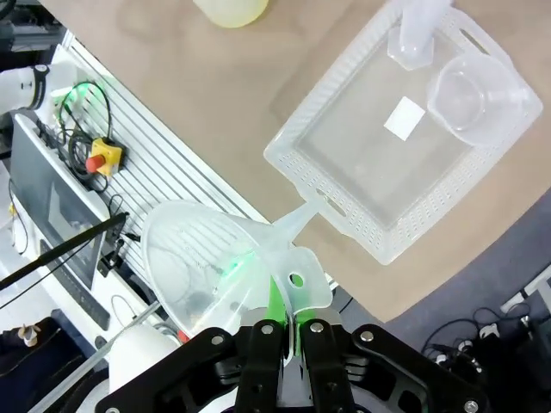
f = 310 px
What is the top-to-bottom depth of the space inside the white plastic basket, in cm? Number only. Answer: 7.4
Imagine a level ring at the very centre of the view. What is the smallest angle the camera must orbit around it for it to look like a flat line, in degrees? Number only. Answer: 63
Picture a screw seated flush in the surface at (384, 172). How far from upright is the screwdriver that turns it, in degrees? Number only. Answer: 0
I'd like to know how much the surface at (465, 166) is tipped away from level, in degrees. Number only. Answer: 88
